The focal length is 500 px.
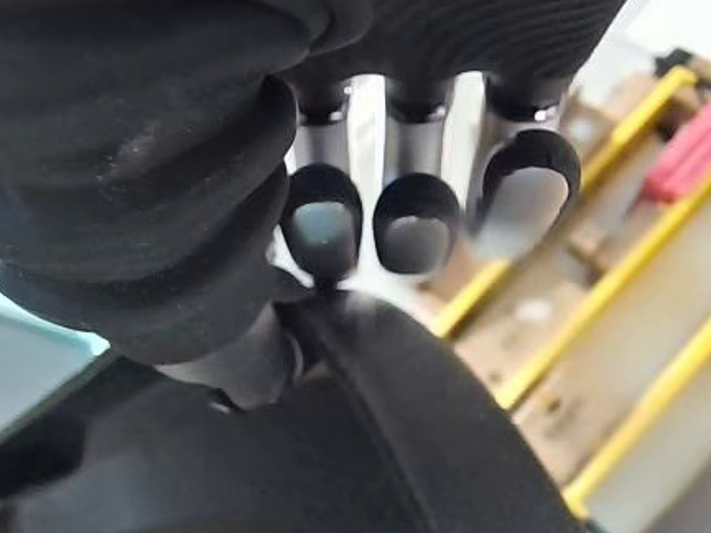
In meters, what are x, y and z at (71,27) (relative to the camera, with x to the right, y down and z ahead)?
(-0.025, -0.021, 0.044)

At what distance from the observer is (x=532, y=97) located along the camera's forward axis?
0.335ft

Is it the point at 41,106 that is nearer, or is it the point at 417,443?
the point at 41,106

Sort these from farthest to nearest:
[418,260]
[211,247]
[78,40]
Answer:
1. [418,260]
2. [211,247]
3. [78,40]

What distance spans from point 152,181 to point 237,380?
0.054 meters

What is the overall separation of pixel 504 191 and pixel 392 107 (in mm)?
31

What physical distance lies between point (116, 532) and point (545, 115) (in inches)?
6.86

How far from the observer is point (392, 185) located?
0.405 ft

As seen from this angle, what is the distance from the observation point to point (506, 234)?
122mm

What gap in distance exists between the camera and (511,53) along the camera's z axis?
0.281ft

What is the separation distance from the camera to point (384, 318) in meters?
0.100

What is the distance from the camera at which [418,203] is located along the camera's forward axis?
117 mm

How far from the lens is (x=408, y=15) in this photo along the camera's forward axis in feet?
0.243

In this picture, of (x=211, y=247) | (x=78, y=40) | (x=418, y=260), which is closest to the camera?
(x=78, y=40)

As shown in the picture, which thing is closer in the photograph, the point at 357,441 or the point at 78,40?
the point at 78,40

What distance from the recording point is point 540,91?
10.0 cm

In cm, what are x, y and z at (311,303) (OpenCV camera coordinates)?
(-0.9, 0.8, 9.9)

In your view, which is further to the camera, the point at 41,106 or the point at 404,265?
the point at 404,265

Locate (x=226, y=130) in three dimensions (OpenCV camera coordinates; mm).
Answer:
(-15, -16, 59)

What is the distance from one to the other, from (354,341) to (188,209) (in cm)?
4.6

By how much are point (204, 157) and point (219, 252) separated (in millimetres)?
15

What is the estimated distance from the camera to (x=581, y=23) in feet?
0.253
